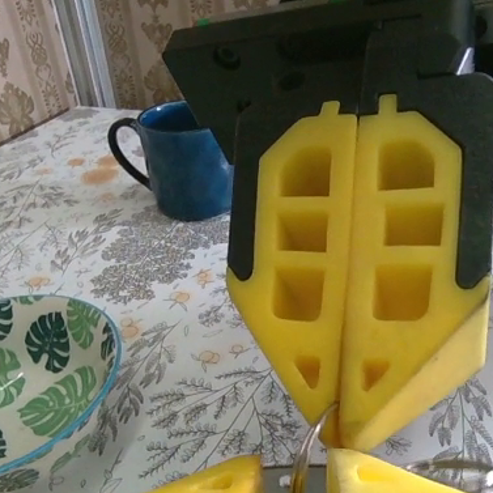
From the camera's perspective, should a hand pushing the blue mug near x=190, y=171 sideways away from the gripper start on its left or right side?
right
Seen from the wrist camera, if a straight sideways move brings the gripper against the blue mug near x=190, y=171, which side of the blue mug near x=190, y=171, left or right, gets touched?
right
